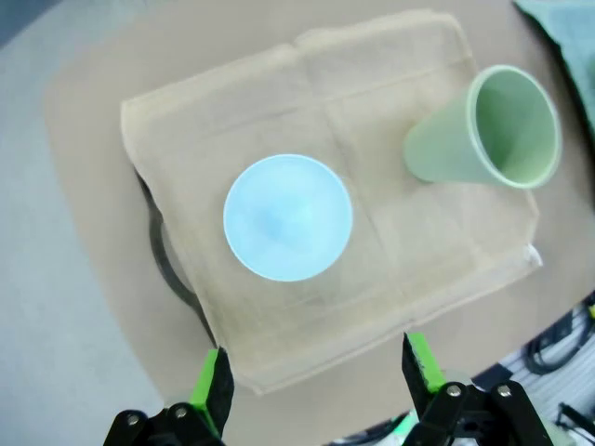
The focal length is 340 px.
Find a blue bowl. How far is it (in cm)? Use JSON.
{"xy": [287, 217], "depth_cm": 31.8}
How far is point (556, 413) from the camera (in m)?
0.662
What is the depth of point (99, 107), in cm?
30.6
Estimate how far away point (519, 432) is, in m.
0.066
